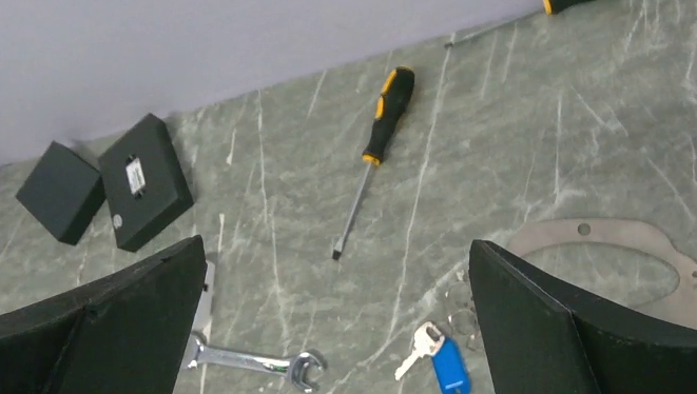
What is the distance between the camera and the point at (594, 379), in cm? Digits only. 7.2
Depth check: which is nearer the camera, the point at (325, 73) or the point at (464, 249)? point at (464, 249)
Under 54 centimeters from the camera, the point at (628, 87)? Return a boolean. true
